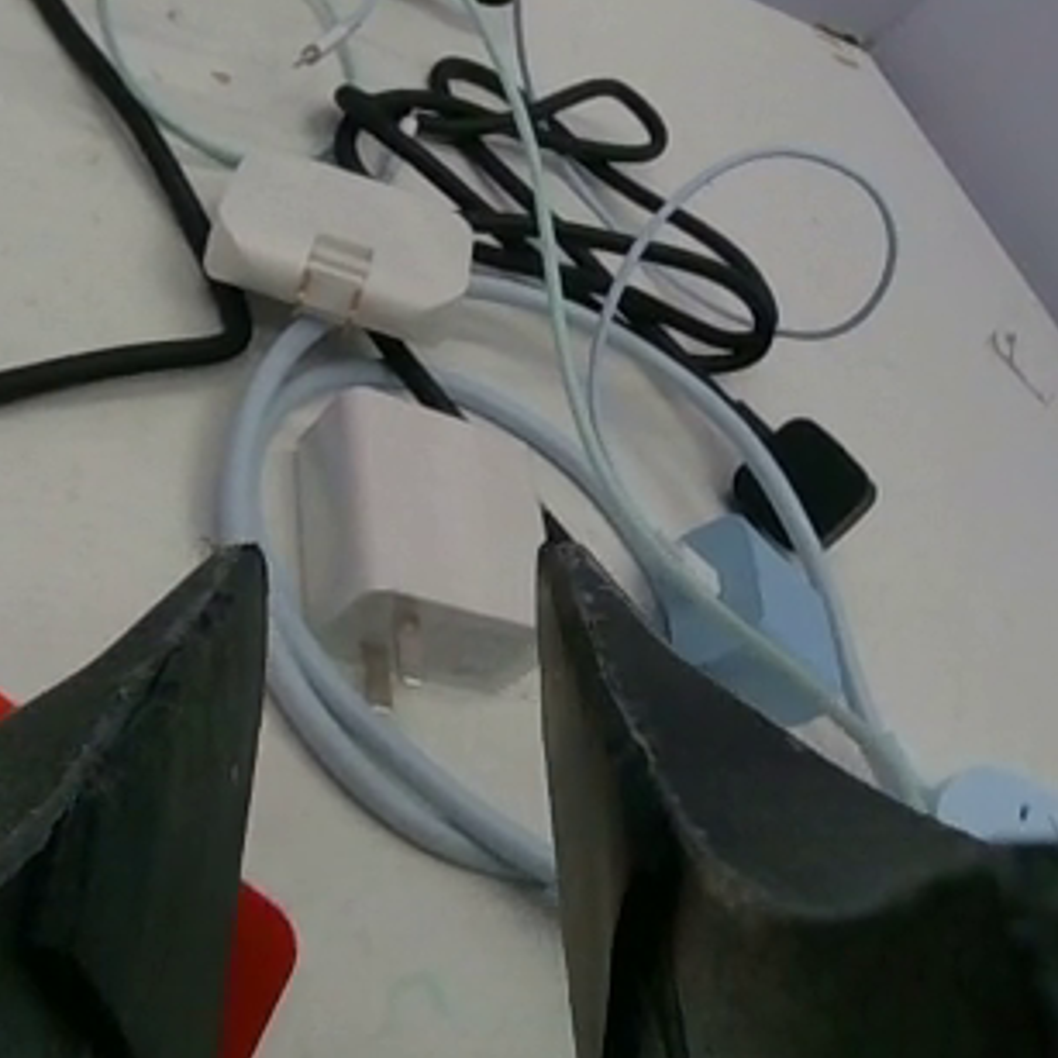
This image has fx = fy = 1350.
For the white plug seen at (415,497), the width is 5.5 cm.
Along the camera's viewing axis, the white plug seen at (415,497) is 30.0 cm out.
